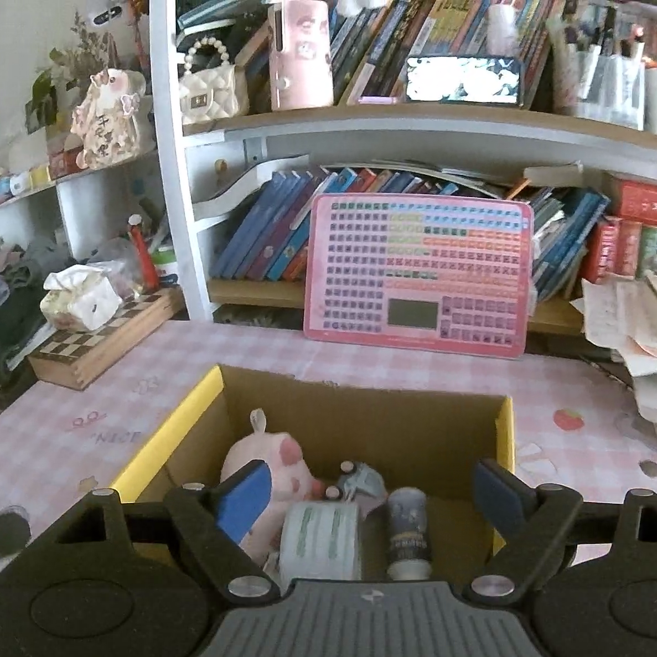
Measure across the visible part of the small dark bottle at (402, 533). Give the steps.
Physical size ≈ 3.0 cm
Endpoints: (388, 534), (428, 533)
Size in the image = √((428 - 388)² + (534 - 533)²) = 40 px
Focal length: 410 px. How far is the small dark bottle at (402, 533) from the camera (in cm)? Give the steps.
Distance = focal length · physical size / size in the image = 410 · 3.0 / 40 = 30.8 cm
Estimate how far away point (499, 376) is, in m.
0.53
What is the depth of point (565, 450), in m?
0.40
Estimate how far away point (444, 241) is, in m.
0.55
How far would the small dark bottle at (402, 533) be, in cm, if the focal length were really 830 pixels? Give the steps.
Distance = focal length · physical size / size in the image = 830 · 3.0 / 40 = 62.2 cm
